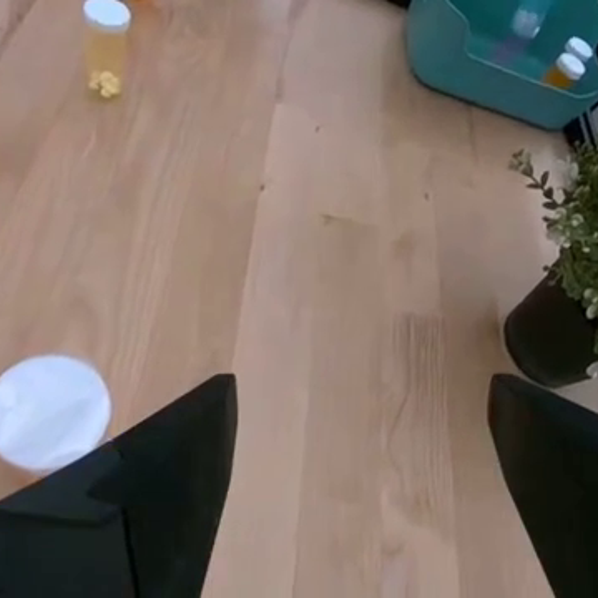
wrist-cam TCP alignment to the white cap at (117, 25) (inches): left 5.0 and up 3.9
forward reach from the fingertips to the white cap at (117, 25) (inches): 10.5
